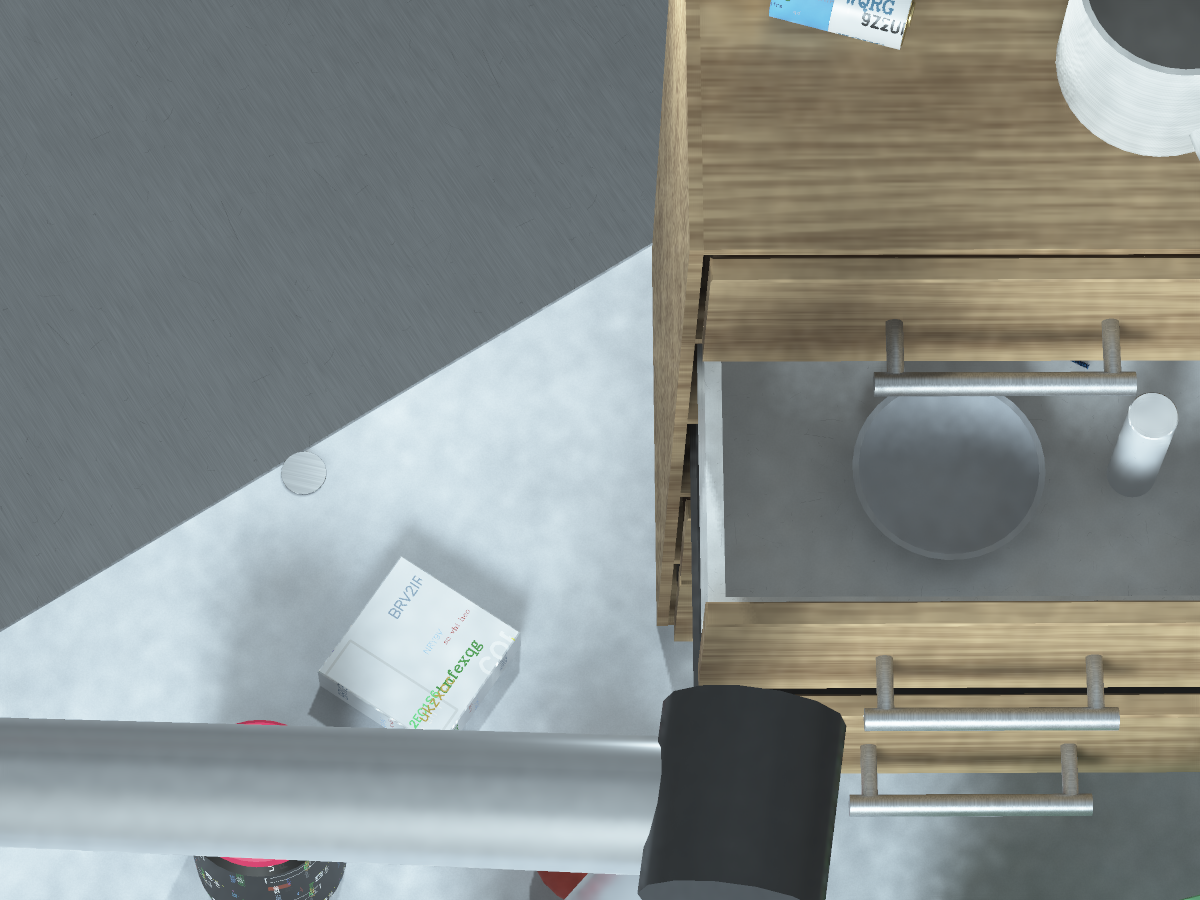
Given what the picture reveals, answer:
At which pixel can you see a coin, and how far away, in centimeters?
[303, 473], 254.0 centimeters

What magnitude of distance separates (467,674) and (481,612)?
36mm

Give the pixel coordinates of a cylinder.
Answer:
[1142, 444]

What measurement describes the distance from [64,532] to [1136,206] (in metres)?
1.41

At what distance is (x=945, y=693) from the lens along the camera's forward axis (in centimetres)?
218.2

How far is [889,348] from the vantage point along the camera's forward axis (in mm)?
2036

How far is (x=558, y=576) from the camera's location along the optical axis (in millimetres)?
2524

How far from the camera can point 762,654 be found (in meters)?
2.10

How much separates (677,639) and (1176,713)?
413mm

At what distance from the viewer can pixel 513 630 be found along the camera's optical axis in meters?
2.48

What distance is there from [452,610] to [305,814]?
641 millimetres

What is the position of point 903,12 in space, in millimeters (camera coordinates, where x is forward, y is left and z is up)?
(1996, -134, 194)

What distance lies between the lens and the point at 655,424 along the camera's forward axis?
2525 millimetres

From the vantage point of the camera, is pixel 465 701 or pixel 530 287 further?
pixel 530 287

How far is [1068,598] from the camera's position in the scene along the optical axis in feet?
6.83

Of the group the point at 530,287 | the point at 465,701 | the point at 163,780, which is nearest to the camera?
the point at 163,780

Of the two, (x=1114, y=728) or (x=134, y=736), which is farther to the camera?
(x=1114, y=728)

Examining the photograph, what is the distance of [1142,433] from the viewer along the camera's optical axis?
2107 mm

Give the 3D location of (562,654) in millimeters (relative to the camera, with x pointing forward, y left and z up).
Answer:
(2509, 21, -114)
